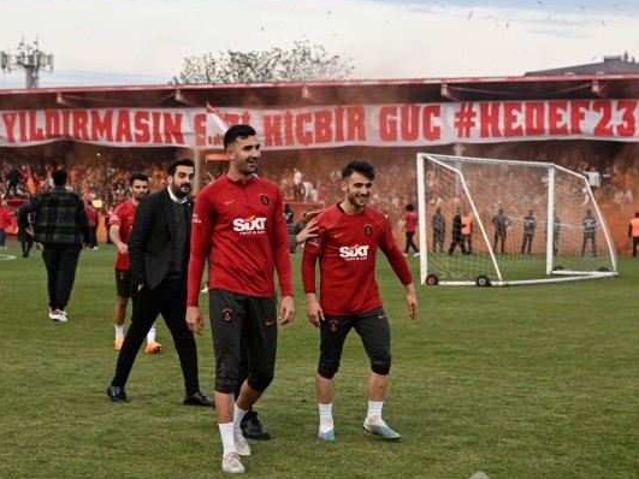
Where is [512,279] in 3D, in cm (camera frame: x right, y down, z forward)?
(423, 89, 2614)

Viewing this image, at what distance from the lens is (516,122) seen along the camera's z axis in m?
41.9

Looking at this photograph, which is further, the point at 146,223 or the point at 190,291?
the point at 146,223

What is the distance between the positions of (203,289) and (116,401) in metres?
12.1

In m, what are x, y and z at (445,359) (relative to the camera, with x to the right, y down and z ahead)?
(1.29, 1.22, 12.11)

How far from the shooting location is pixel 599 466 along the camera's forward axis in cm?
699

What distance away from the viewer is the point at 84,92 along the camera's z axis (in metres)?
48.0

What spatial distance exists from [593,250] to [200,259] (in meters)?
26.5

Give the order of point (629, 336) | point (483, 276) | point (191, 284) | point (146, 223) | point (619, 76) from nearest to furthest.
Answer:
point (191, 284) < point (146, 223) < point (629, 336) < point (483, 276) < point (619, 76)

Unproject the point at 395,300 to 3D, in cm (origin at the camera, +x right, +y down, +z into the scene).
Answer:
(127, 102, 1994)

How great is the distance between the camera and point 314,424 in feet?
27.7

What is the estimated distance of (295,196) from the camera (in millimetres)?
44982

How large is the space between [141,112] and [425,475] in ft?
135

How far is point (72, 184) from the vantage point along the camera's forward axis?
4972 cm

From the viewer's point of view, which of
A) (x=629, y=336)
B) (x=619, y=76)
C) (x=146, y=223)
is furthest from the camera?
(x=619, y=76)

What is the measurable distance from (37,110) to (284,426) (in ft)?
140

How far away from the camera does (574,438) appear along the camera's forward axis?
25.7ft

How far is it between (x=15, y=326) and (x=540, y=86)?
1196 inches

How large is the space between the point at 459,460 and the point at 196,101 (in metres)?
40.4

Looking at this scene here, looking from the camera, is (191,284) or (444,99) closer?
(191,284)

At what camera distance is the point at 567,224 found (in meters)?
33.4

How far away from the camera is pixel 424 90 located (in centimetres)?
4343

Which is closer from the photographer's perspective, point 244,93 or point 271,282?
point 271,282
